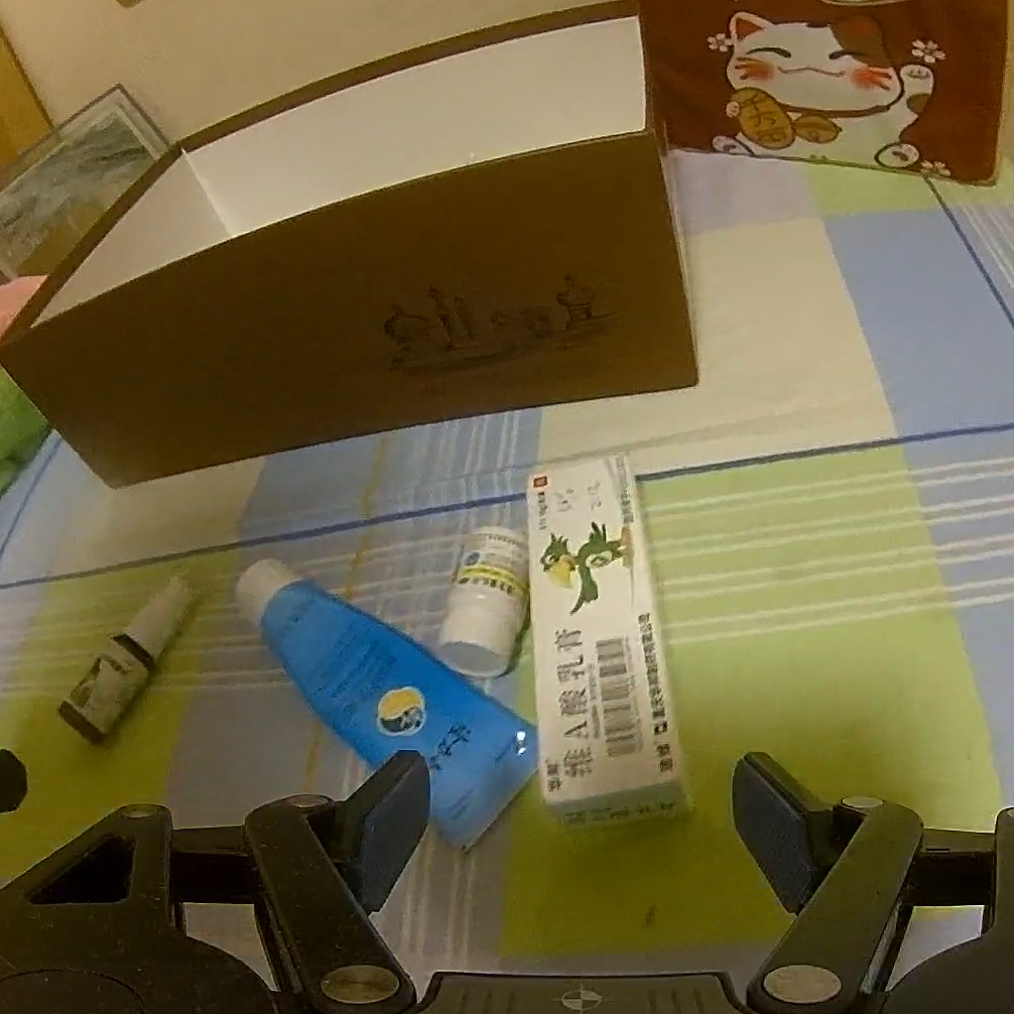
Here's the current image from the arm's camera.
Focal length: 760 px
Suppose the small dark spray bottle at (123, 660) gets nudged to the right in the picture; would it end up more centred?
yes
A pointer held at the small white bottle at (488, 600) should indicate the small dark spray bottle at (123, 660). Which way in the image does it aim horizontally, right or left?
left
